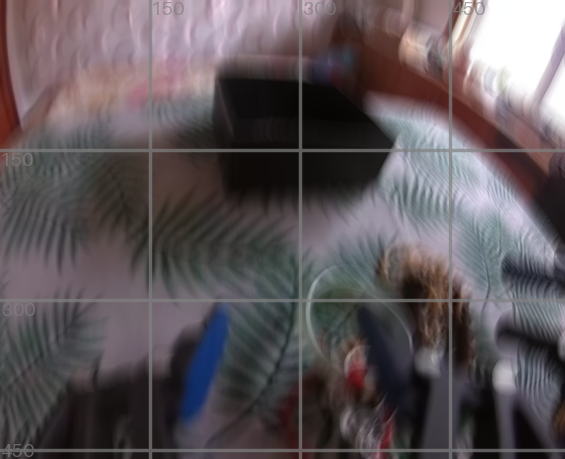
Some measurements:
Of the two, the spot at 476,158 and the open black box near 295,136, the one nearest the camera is the open black box near 295,136.
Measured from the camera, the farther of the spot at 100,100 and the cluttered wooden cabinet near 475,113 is the cluttered wooden cabinet near 475,113.
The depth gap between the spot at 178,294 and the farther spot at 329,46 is 175.3cm.
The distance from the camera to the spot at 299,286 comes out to 16.2cm.
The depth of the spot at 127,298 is 13.5cm.
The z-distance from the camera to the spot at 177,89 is 95.7cm.
